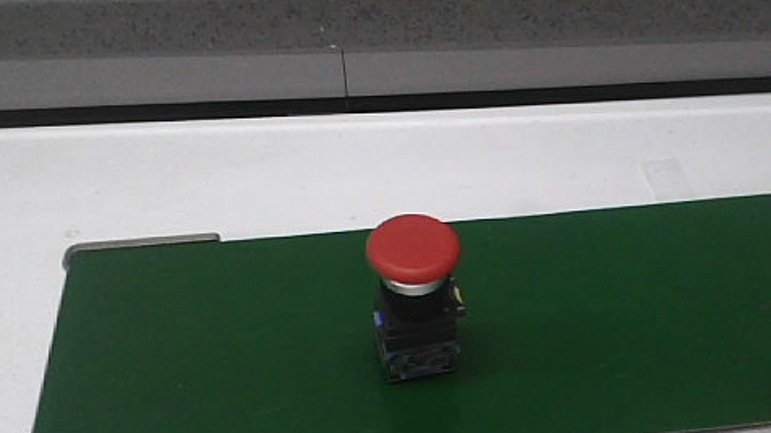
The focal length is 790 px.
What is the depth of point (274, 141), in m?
0.579
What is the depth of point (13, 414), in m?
0.427
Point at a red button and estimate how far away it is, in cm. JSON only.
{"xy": [413, 248], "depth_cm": 31.6}
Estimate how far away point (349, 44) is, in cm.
55.9
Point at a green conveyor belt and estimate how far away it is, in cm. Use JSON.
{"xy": [214, 365], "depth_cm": 36.9}
